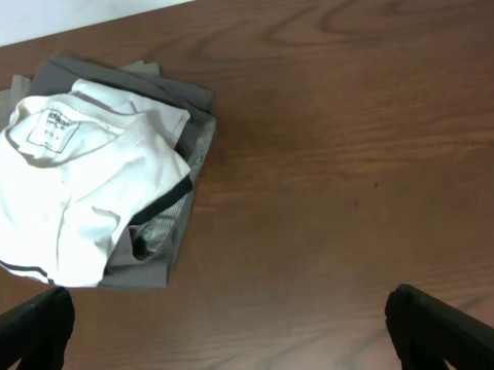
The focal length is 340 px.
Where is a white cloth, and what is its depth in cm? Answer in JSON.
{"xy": [80, 163], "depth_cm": 32.2}
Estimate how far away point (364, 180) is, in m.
0.45
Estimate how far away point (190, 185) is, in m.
0.39
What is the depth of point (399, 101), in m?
0.47
